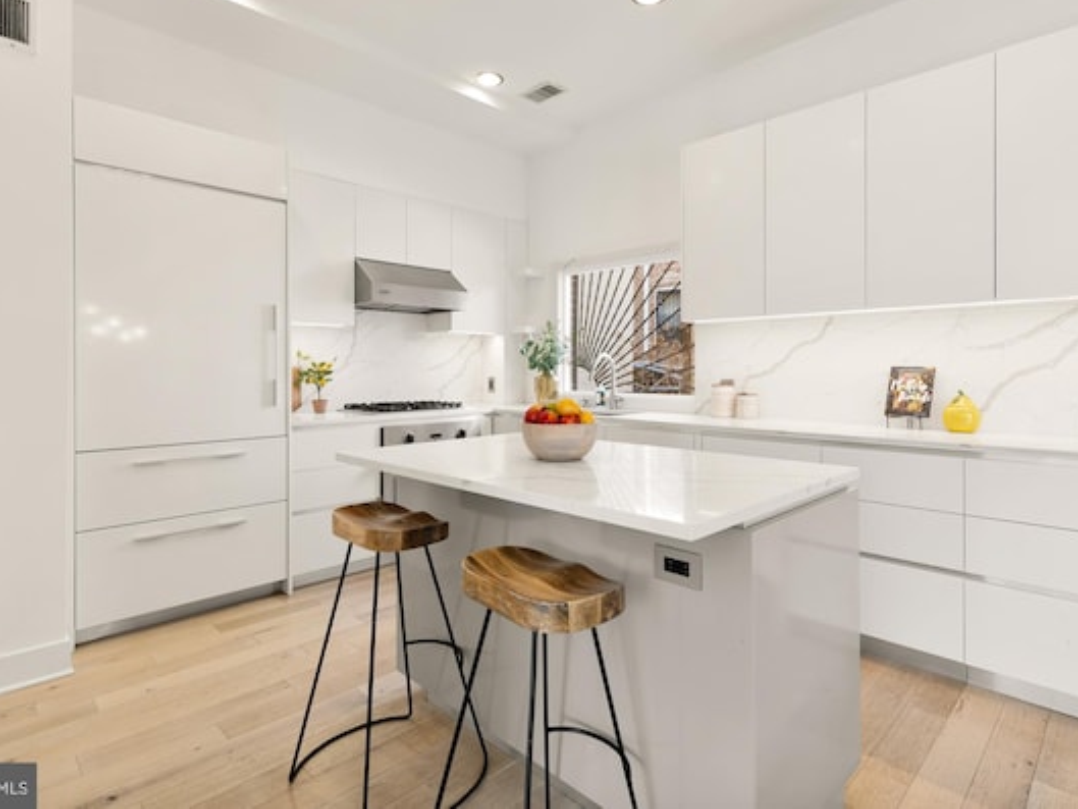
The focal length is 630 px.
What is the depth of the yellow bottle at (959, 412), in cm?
269.3
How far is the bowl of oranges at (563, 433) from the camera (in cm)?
187.2
